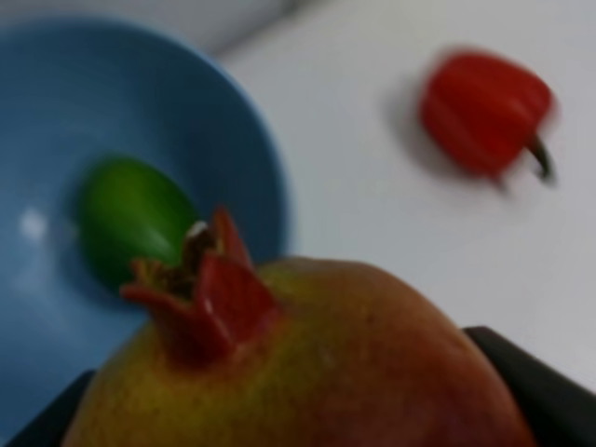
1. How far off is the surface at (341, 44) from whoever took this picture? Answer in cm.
42.9 centimetres.
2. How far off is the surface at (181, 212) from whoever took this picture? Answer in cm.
31.6 centimetres.
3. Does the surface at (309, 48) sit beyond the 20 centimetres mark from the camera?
Yep.
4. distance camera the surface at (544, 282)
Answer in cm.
37.0 centimetres.
